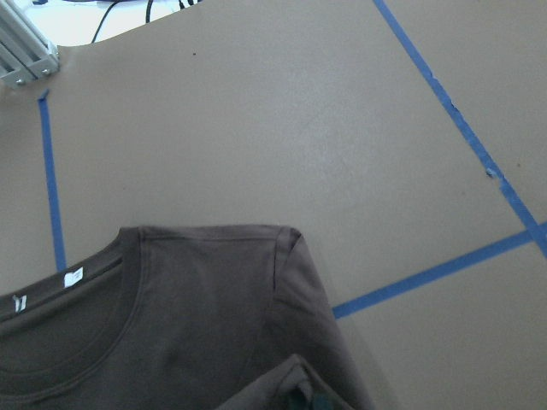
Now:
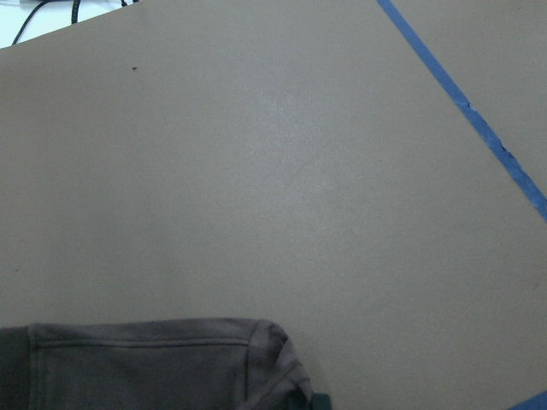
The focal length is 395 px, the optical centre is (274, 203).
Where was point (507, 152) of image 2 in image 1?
[455, 107]
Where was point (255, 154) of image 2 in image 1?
[278, 113]
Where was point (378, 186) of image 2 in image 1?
[362, 133]
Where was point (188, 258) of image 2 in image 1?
[235, 183]
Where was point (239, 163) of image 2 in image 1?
[267, 120]
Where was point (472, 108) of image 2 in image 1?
[433, 77]
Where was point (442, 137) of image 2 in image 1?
[409, 97]
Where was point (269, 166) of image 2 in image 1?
[288, 121]
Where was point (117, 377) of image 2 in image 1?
[195, 254]
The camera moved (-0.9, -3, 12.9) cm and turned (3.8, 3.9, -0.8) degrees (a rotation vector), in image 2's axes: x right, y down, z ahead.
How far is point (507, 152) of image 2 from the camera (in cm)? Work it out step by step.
In image 1: (455, 107)
Lens distortion: small
With the camera's turn undone = (455, 107) rotated by (-3.8, -3.9, 0.8) degrees = (422, 139)
Shift in x = 422 − 507 = -85 px
Pixels from centre = 422 − 274 = 148 px
Depth = (focal length × move right − pixels from centre × move ahead) / shift = (395 × (-0.9) − 148 × 12.9) / (-85) = (-355.5 − 1909.2) / (-85) = -2264.7 / (-85) = 26.6 cm
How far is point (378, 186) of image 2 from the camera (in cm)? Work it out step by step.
In image 1: (362, 133)
Lens distortion: small
With the camera's turn undone = (362, 133) rotated by (-3.8, -3.9, 0.8) degrees = (334, 161)
Shift in x = 334 − 378 = -44 px
Pixels from centre = 334 − 274 = 60 px
Depth = (focal length × move right − pixels from centre × move ahead) / shift = (395 × (-0.9) − 60 × 12.9) / (-44) = (-355.5 − 774) / (-44) = -1129.5 / (-44) = 25.7 cm
